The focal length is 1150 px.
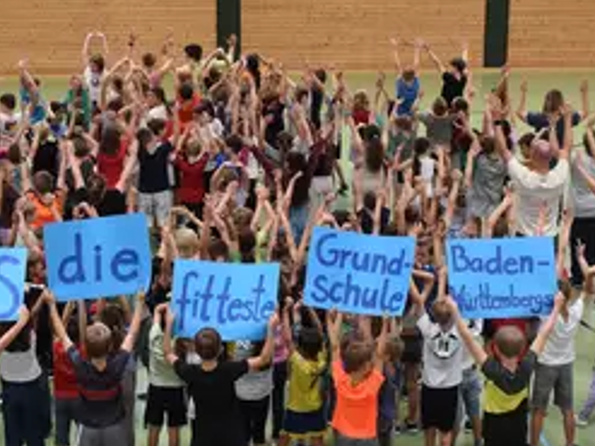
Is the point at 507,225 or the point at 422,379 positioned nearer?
the point at 422,379

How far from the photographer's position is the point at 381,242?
26.2 ft

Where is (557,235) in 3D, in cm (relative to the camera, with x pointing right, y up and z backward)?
(248, -11, -1119)

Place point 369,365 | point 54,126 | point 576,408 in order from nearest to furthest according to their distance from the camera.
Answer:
1. point 369,365
2. point 576,408
3. point 54,126

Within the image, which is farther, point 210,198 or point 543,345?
point 210,198

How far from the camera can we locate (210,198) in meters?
10.4

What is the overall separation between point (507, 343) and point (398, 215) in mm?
2443

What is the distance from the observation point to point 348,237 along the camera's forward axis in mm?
8081

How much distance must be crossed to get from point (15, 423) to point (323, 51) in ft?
62.1

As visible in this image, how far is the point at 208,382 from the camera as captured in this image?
7.58 metres

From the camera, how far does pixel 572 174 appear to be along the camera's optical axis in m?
11.9

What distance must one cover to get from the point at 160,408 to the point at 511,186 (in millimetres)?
4943

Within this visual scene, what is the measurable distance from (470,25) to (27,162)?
16.4 m

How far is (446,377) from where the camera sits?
27.5 feet

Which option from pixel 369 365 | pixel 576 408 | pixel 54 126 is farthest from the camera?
pixel 54 126

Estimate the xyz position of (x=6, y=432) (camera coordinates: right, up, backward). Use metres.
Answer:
(-2.18, -1.57, -8.53)

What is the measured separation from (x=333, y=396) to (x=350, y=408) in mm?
1031

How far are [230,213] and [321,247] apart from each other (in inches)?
80.1

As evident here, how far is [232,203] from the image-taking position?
11.1m

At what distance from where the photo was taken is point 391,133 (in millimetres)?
14177

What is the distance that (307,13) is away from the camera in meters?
26.2

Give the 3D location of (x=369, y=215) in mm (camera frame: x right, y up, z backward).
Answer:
(672, 68, -10854)

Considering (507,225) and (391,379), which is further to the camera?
(507,225)
